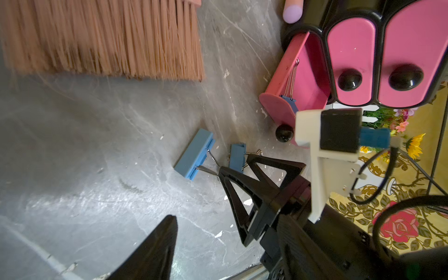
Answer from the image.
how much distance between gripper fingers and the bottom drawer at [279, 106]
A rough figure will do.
The separation between the fingertips and the bottom drawer at [279, 106] measures 18 cm.

